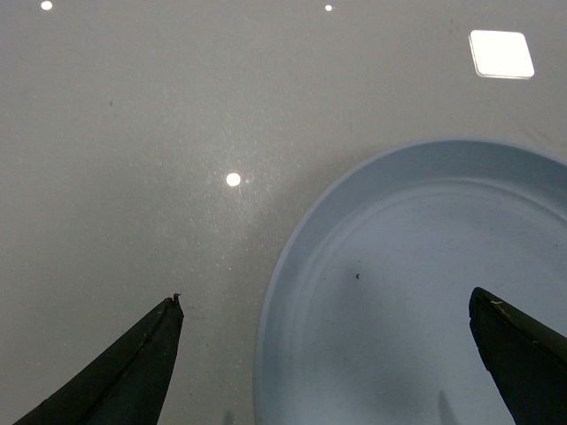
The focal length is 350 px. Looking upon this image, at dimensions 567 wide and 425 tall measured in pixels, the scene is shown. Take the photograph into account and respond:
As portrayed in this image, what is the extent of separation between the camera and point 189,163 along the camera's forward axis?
19.3 centimetres

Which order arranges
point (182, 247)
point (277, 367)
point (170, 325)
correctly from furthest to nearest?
point (182, 247), point (277, 367), point (170, 325)

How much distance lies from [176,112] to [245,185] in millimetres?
64

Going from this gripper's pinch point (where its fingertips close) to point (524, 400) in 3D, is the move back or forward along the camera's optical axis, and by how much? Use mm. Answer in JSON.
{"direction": "back", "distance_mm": 22}

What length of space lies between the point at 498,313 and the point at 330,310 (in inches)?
3.24

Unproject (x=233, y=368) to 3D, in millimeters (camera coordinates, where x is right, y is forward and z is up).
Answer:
(-22, 152, -65)

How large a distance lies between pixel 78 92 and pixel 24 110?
0.032m

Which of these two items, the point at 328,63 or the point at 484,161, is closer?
the point at 484,161

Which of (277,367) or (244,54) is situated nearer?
(277,367)

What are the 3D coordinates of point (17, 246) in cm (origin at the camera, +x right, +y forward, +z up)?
(-13.3, 17.4, -1.4)

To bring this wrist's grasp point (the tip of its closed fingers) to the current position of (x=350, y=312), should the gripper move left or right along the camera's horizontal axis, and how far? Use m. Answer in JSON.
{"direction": "right", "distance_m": 0.021}

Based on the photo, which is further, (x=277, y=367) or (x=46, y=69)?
(x=46, y=69)

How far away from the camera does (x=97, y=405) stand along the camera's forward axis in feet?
0.211

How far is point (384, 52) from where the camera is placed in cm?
22.7

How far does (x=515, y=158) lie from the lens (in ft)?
0.561

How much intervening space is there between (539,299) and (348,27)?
0.643 feet

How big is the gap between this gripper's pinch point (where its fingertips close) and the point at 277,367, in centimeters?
6.4

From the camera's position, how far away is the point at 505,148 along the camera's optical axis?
16.7cm

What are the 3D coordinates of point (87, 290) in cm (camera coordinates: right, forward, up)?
(-9.3, 16.6, -3.5)

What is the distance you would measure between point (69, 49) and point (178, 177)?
123mm

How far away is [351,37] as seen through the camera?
0.231 metres

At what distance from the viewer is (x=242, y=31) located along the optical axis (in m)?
0.232

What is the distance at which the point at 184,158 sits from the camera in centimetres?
19.4

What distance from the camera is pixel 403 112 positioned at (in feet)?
0.682

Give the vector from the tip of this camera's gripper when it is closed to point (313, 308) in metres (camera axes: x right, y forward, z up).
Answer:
(0.005, 0.060, -0.020)

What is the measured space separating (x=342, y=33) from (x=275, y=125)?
3.42 inches

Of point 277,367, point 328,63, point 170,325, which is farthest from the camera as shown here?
point 328,63
